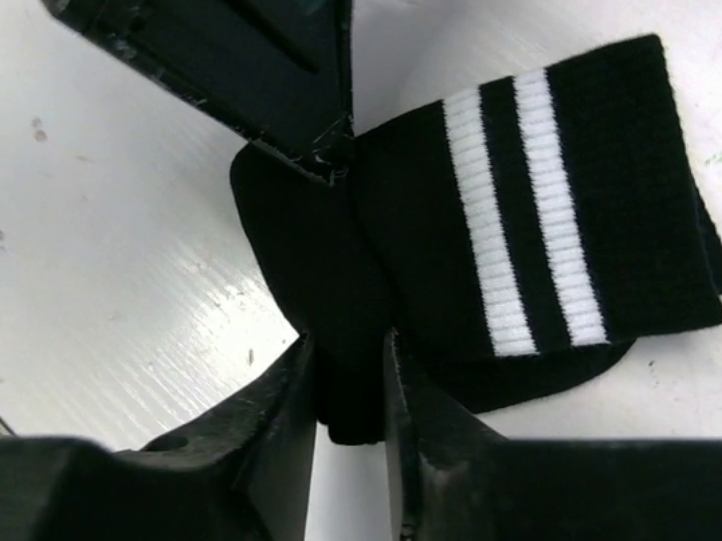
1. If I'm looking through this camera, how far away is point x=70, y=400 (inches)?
About 7.1 inches
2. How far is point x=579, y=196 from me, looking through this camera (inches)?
About 5.4 inches
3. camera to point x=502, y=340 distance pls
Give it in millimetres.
About 140 millimetres
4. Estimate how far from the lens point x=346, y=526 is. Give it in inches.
About 6.3 inches
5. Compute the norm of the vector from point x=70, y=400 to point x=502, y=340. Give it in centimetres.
About 14.5 centimetres
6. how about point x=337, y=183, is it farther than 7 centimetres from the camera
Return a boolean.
True
